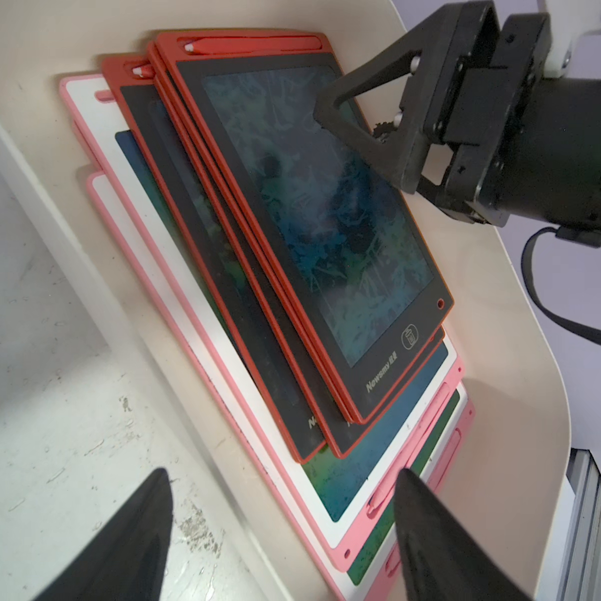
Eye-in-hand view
Pointing the TCP at the top writing tablet at (315, 208) means moving it in the image up.
Relative to my fingers, the top writing tablet at (315, 208) is on my right.
